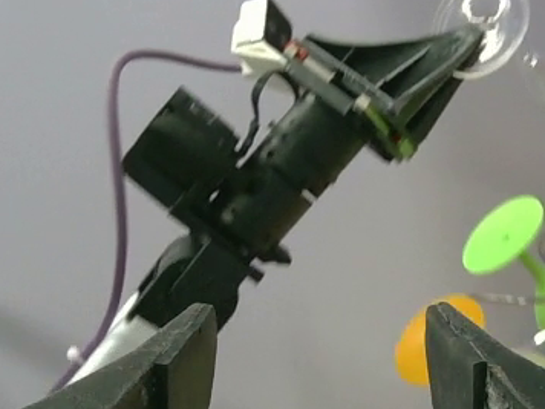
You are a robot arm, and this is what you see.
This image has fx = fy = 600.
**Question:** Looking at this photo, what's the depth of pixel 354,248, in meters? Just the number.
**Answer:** 0.778

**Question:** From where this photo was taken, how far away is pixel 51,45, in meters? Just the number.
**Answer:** 0.724

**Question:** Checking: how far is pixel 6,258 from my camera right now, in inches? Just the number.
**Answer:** 30.0

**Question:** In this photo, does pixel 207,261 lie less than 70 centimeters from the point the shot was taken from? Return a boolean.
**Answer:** true

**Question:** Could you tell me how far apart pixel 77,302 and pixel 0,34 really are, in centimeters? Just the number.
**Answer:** 32.7

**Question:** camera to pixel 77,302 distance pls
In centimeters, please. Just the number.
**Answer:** 77.9

